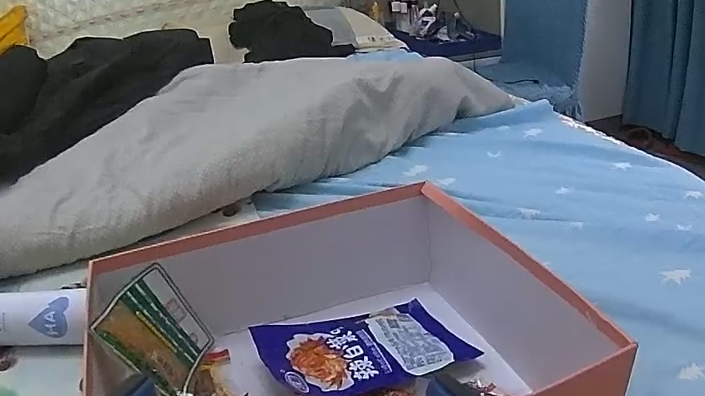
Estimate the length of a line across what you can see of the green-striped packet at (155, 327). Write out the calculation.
True span: about 9.8 cm
Opposite edges: (119, 292), (197, 367)
Span in pixels = sqrt((197 - 119)^2 + (367 - 292)^2) = 108 px
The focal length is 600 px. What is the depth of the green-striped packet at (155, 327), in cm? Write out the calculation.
Depth = focal length * true span / span in pixels = 600 * 9.8 / 108 = 54.4 cm
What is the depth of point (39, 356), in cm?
58.9
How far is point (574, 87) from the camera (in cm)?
165.3
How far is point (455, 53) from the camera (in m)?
1.89
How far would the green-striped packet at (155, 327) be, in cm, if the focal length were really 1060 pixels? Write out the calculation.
Depth = focal length * true span / span in pixels = 1060 * 9.8 / 108 = 96.2 cm
